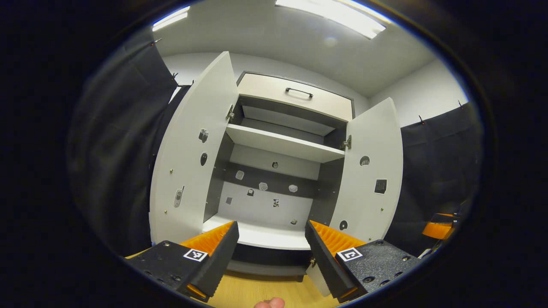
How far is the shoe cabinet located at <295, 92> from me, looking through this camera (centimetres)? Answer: 21.4 cm.
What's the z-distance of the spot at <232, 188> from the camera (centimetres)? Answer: 31.0 cm.
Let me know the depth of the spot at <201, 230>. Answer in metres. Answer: 0.170 m.
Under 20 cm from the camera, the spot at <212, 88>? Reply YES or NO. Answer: YES.
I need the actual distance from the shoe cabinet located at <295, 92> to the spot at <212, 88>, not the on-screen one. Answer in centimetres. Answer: 14.7 cm.
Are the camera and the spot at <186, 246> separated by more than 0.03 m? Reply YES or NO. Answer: YES.
